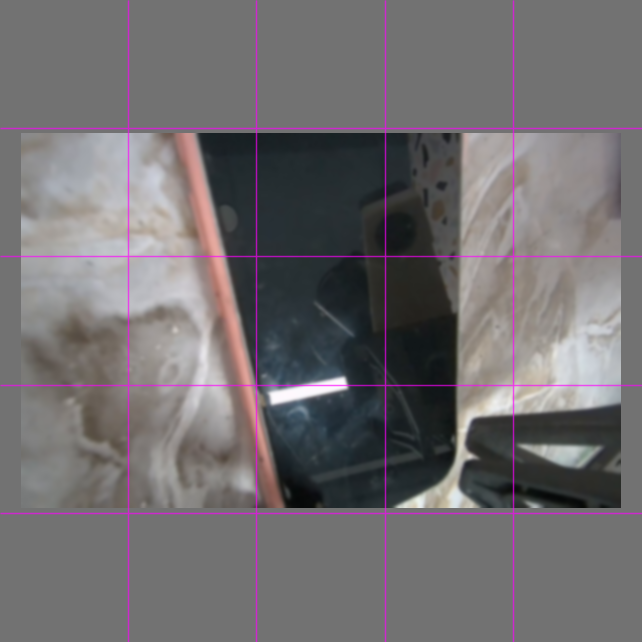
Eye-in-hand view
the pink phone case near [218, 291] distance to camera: 7.2 centimetres
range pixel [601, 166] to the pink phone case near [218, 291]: 21.3 centimetres
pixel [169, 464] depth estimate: 7.0 centimetres
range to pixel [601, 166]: 18.0 centimetres
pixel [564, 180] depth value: 16.2 centimetres
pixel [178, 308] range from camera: 6.8 centimetres
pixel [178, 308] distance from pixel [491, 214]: 12.9 centimetres
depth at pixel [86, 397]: 5.9 centimetres
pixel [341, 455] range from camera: 8.9 centimetres
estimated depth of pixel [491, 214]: 13.4 centimetres
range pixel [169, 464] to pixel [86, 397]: 2.6 centimetres
